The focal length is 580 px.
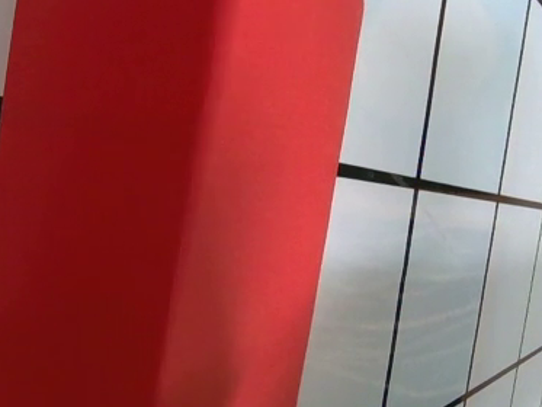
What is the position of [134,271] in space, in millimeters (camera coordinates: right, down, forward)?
(-21, 10, 86)

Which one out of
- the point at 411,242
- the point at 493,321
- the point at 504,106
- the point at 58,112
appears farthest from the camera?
the point at 493,321

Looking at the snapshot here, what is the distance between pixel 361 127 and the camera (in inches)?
6.80

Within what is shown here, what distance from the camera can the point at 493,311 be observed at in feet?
1.023

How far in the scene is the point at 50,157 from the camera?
0.269ft

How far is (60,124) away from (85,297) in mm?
26

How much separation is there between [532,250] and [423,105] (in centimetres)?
20.0

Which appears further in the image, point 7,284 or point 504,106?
point 504,106

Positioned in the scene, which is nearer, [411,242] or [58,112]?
[58,112]

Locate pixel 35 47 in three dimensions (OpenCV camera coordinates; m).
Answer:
(-0.035, -0.023, 0.083)

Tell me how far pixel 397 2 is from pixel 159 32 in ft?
0.380

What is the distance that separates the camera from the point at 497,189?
289 millimetres

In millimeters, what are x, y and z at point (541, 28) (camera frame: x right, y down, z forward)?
(137, -89, 312)

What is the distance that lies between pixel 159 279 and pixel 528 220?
0.304 meters

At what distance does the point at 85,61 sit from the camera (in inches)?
3.26

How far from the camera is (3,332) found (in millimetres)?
82

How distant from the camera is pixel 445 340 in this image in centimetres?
25.7

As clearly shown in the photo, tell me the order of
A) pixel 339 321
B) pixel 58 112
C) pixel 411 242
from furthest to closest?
pixel 411 242 > pixel 339 321 > pixel 58 112

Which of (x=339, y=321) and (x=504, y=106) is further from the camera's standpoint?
(x=504, y=106)

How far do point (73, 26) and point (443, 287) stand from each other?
0.661 feet

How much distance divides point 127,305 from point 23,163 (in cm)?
2.6

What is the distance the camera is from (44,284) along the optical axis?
0.083 metres

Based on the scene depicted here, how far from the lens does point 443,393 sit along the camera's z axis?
267 millimetres
